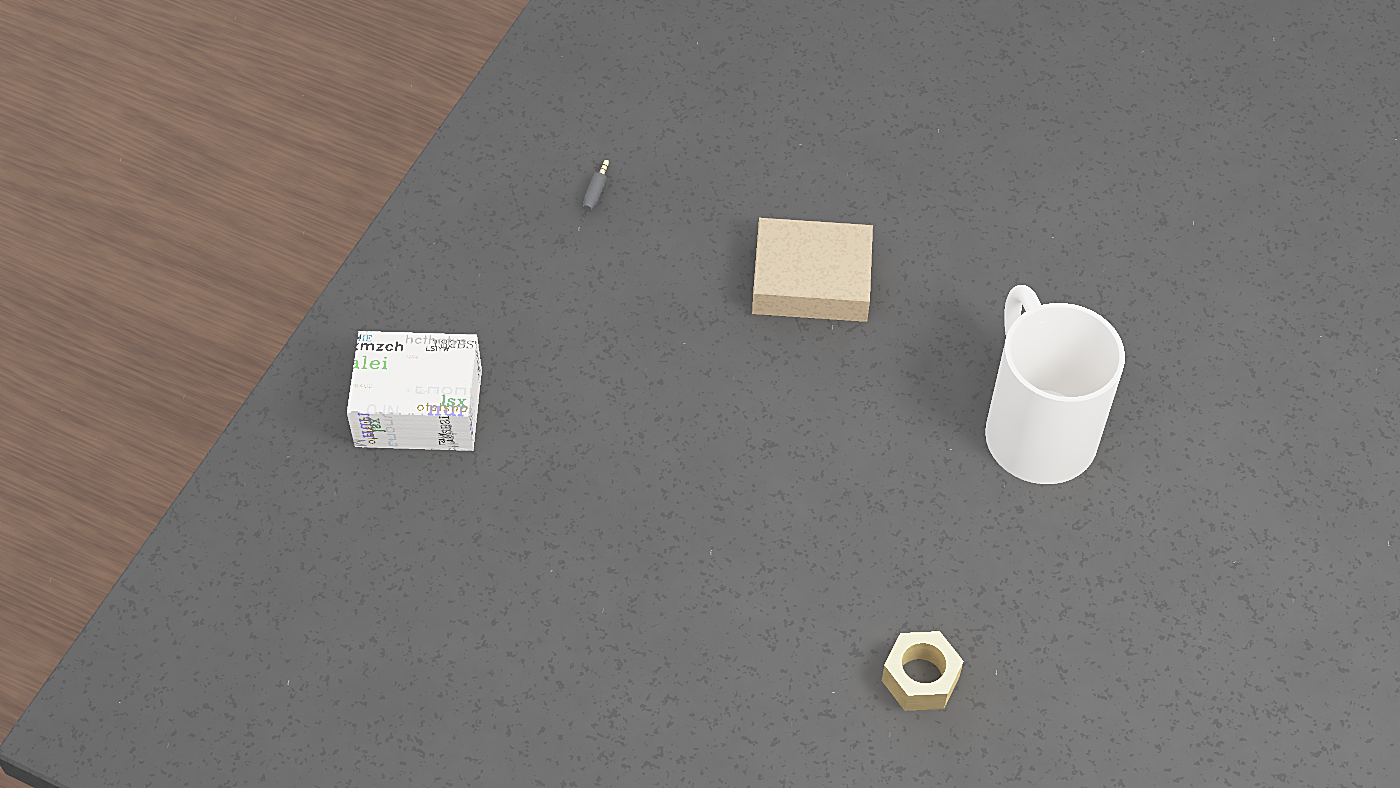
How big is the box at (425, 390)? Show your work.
Real span ≈ 7.6 cm
Edges: (350, 388), (478, 392)
Span in the image = √((478 - 350)² + (392 - 388)²) = 128 px
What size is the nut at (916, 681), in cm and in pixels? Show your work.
Real span ≈ 4.7 cm
Edges: (903, 708), (940, 634)
Span in the image = √((940 - 903)² + (708 - 634)²) = 83 px
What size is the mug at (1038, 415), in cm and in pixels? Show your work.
Real span ≈ 11.0 cm
Edges: (1019, 477), (1074, 305)
Span in the image = √((1074 - 1019)² + (477 - 305)²) = 181 px
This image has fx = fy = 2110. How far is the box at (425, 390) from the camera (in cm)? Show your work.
Depth = focal length · real span / span in the image = 2110 · 7.6 / 128 = 125.3 cm
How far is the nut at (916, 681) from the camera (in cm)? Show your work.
Depth = focal length · real span / span in the image = 2110 · 4.7 / 83 = 119.5 cm
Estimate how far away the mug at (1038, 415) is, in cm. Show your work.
Depth = focal length · real span / span in the image = 2110 · 11.0 / 181 = 128.2 cm
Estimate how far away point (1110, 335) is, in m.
1.221
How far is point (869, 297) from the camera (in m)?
1.314
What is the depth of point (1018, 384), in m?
1.203
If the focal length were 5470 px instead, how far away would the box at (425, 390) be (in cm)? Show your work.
Depth = focal length · real span / span in the image = 5470 · 7.6 / 128 = 324.8 cm
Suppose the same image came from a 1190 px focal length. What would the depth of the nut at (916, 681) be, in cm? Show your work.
Depth = focal length · real span / span in the image = 1190 · 4.7 / 83 = 67.4 cm
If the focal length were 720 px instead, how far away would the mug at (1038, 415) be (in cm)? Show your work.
Depth = focal length · real span / span in the image = 720 · 11.0 / 181 = 43.8 cm
